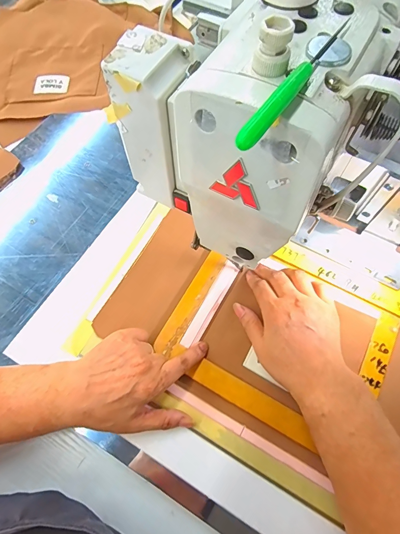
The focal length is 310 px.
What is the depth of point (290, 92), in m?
0.154
